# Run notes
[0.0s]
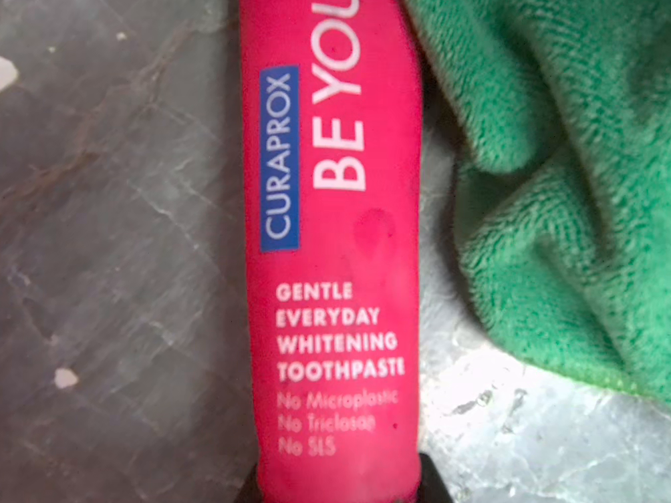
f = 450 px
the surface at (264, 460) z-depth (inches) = 3.0
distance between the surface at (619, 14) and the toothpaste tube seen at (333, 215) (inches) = 2.3
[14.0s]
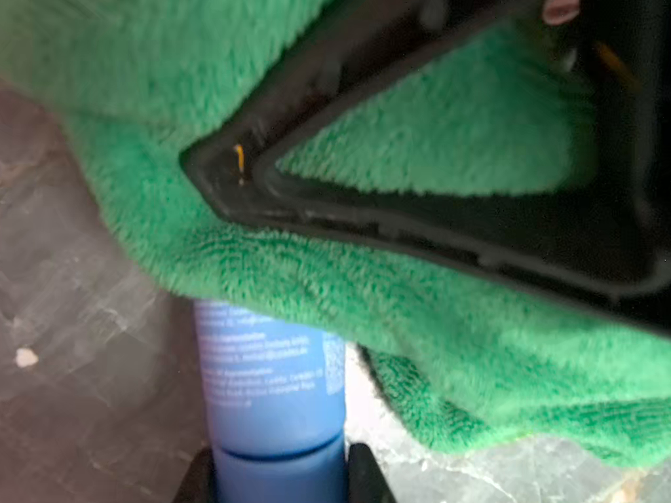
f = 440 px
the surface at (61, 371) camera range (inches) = 3.9
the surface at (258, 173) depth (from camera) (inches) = 2.7
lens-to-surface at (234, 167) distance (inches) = 2.7
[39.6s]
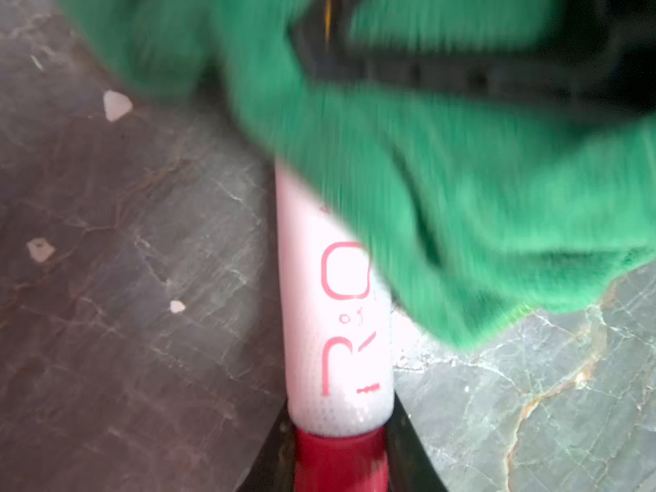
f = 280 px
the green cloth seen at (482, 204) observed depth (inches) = 2.8
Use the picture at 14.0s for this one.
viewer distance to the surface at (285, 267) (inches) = 3.2
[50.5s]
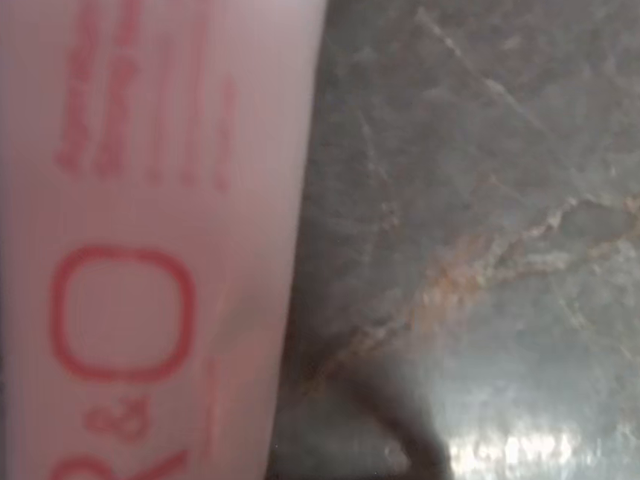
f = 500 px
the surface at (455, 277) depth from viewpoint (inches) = 3.5
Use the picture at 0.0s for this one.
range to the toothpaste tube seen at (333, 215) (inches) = 3.0
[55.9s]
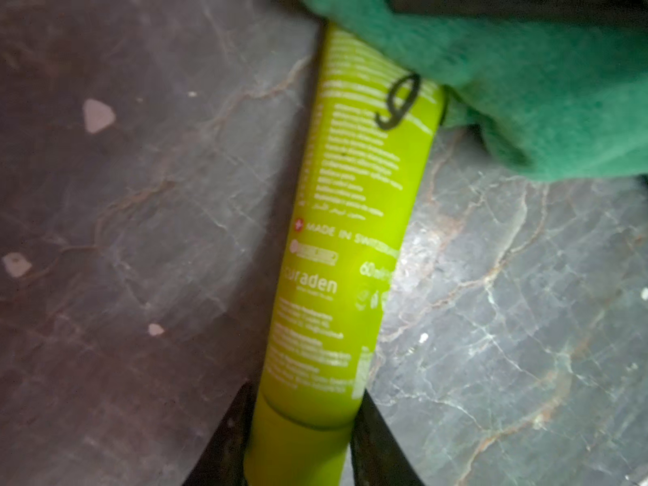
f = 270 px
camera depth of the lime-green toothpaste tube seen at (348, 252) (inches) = 2.8
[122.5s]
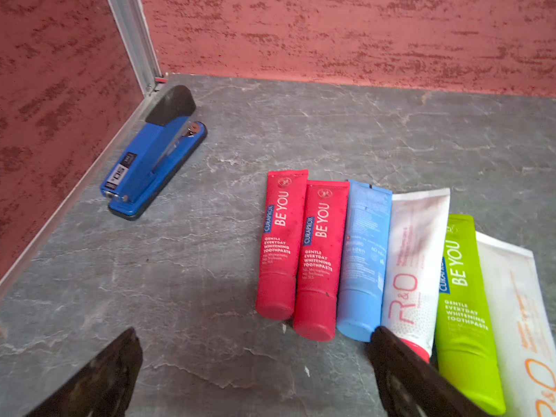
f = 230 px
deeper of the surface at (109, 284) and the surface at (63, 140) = surface at (63, 140)
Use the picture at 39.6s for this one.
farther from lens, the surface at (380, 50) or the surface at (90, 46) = surface at (90, 46)
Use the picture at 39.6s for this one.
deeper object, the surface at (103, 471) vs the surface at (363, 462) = surface at (103, 471)
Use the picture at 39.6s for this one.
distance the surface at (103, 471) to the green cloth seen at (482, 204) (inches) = 5.6
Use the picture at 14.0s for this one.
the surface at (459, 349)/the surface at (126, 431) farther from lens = surface at (126, 431)
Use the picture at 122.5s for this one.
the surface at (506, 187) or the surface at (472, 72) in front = surface at (506, 187)
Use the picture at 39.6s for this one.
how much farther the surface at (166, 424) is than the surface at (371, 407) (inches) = 0.9
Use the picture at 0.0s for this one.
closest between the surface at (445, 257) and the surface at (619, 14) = surface at (619, 14)
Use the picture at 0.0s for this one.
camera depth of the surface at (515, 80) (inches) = 3.4
